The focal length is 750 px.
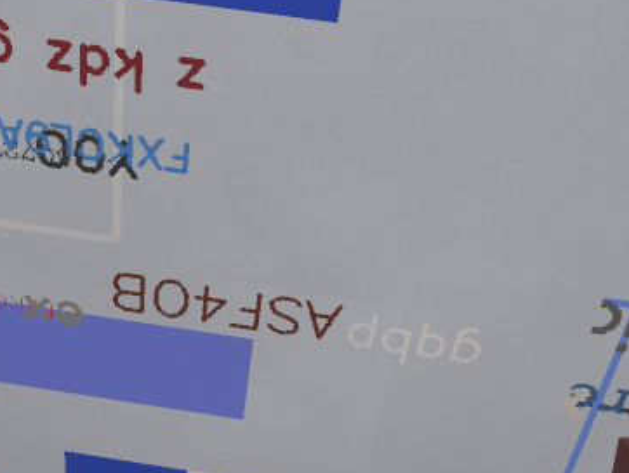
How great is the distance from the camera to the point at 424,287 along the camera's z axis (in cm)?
13.8

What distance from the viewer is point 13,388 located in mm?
155

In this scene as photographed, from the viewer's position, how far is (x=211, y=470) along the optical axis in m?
0.164

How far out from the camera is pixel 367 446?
0.158 meters

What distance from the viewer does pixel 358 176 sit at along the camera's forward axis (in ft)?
0.419

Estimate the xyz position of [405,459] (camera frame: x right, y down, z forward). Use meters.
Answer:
(0.019, 0.046, 0.159)

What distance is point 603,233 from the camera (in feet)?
0.430

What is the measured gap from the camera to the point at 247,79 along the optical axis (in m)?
0.120

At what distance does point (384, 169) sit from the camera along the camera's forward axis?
0.127 meters

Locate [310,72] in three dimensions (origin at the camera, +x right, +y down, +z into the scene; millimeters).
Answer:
(-1, -26, 119)

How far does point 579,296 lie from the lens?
0.451 ft

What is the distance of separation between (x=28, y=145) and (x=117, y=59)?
0.023 meters

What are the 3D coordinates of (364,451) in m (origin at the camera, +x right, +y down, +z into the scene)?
(0.010, 0.044, 0.159)
